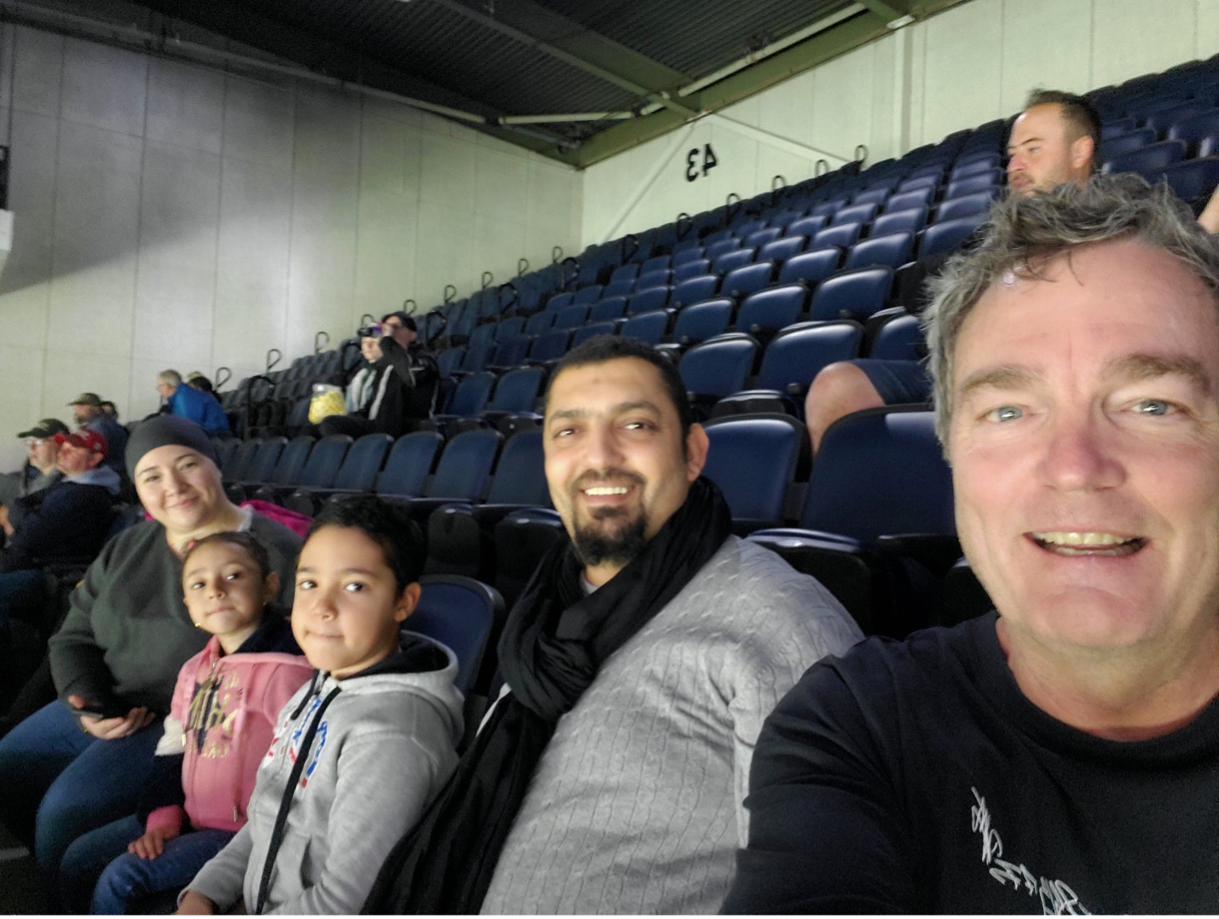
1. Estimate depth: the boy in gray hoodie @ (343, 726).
approx. 48.7 inches
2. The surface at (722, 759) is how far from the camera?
approx. 37.9 inches
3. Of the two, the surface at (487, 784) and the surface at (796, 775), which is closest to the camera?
the surface at (796, 775)
